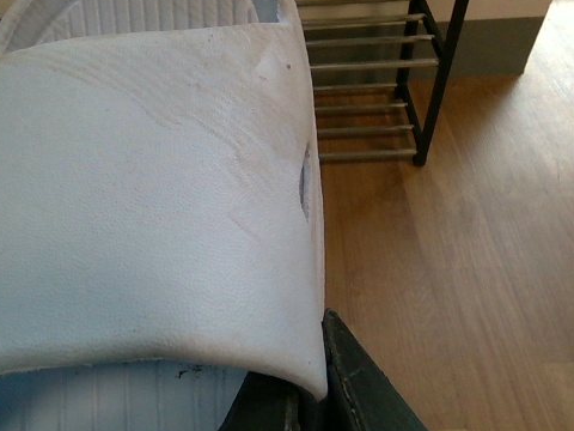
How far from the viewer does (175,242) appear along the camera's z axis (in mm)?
70

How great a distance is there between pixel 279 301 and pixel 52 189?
0.041 meters

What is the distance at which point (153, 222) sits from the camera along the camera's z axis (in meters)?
0.071

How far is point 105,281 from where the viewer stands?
66 millimetres

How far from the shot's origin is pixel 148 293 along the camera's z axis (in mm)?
65

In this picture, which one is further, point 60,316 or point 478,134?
point 478,134

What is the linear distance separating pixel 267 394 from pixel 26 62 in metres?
0.078

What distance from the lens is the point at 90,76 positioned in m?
0.087

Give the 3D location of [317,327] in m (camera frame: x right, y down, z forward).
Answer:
(0.005, 0.019, 0.079)

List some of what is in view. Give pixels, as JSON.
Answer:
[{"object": "shoe rack", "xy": [390, 55]}]

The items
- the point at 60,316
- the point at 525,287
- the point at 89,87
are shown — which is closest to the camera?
the point at 60,316

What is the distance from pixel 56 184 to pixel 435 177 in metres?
0.729

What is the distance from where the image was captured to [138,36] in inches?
3.56

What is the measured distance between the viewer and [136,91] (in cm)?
8.4

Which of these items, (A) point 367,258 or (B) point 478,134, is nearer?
(A) point 367,258

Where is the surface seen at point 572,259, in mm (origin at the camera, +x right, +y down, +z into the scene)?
(383, 59, 649)

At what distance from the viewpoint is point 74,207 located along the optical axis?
73mm
